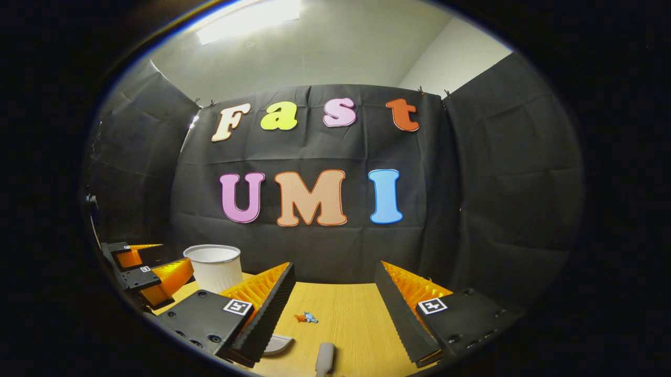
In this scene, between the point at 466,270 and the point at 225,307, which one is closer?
the point at 225,307

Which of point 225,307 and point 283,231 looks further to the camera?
point 283,231

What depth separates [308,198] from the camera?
0.75m

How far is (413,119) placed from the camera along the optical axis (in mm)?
754

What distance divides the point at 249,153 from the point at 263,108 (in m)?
0.34

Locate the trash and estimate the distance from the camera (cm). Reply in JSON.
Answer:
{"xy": [307, 315], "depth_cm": 43.3}

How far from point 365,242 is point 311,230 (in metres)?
0.24

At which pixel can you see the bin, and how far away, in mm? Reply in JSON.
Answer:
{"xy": [215, 267], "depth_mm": 353}

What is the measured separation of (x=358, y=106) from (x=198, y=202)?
1.06 meters

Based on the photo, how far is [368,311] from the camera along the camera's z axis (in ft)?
1.52

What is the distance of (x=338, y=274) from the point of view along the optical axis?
0.72 meters

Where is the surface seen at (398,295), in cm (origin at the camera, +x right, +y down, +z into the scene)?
(4.3, 6.7, 9.3)

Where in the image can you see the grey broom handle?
(325, 358)

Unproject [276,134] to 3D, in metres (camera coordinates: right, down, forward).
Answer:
(-0.279, -0.401, 0.774)

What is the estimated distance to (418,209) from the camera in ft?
2.35

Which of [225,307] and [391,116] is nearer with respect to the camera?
[225,307]

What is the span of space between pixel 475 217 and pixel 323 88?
1123 mm

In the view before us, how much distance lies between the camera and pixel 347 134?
0.76 m

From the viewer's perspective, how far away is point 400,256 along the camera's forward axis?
0.70 meters

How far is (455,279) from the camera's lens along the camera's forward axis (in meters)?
0.64
